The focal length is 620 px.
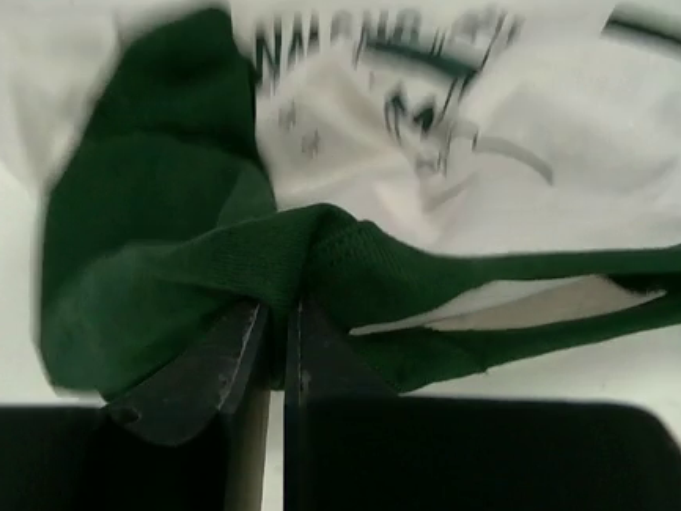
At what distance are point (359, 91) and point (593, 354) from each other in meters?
0.21

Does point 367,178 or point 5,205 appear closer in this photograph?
point 367,178

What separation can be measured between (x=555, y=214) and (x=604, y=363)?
0.14 meters

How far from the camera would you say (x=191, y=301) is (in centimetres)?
13.6

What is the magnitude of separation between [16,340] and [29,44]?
0.16 meters

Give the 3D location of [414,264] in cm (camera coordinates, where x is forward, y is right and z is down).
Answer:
(14.9, 1.8, 0.2)

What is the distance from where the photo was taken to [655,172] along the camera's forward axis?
0.27 m

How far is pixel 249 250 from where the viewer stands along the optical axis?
133mm

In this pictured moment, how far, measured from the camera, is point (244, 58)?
0.31 meters

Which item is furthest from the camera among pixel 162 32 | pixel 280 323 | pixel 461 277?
pixel 162 32

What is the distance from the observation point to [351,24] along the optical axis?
0.34 meters

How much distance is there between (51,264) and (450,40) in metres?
0.23

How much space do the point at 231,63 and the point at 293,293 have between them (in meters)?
0.21

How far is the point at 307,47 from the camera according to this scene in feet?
1.04

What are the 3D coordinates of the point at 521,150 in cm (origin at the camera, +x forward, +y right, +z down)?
(28.1, 8.1, -4.8)

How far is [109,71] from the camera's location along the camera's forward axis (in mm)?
314

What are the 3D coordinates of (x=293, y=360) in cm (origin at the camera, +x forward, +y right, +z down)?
(10.1, -0.8, 1.7)

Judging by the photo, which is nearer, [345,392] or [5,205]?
[345,392]

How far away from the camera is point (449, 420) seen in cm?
3.5

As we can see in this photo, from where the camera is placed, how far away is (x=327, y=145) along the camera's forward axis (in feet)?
0.97

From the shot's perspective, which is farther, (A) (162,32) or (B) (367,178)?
(A) (162,32)

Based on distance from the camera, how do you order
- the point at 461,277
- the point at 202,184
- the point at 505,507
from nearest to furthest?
the point at 505,507 < the point at 461,277 < the point at 202,184

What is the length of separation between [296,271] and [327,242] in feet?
0.03
